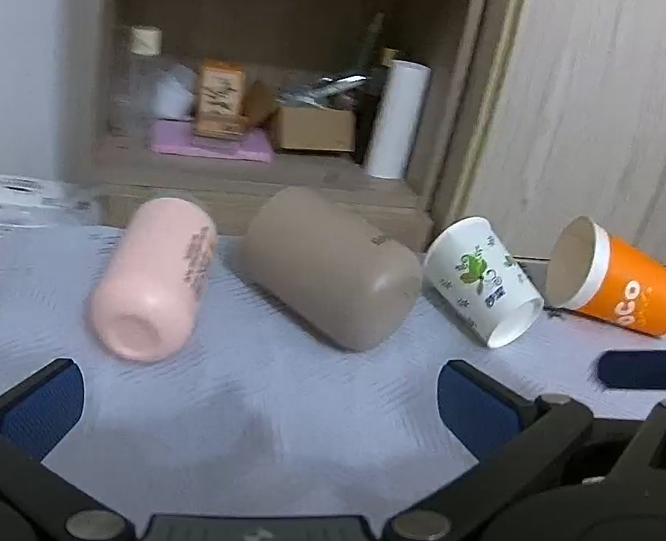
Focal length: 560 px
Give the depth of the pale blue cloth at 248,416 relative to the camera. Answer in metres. Roughly 0.299 metres from the viewpoint.
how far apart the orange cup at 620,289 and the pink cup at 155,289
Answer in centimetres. I'd say 36.8 centimetres.
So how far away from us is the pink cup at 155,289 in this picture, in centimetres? About 28.7 centimetres from the camera.
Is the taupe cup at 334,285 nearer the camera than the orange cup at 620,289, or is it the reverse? the taupe cup
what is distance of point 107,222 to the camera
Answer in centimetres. 69.5 centimetres, roughly.
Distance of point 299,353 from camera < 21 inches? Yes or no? Yes.
